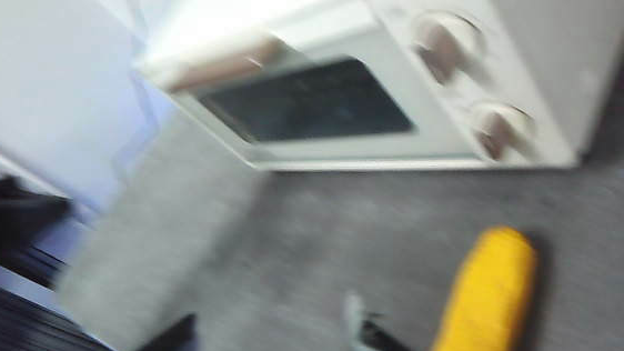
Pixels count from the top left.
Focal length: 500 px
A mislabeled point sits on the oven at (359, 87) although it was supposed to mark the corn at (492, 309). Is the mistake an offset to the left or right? left
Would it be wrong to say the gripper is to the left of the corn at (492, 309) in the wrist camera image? no
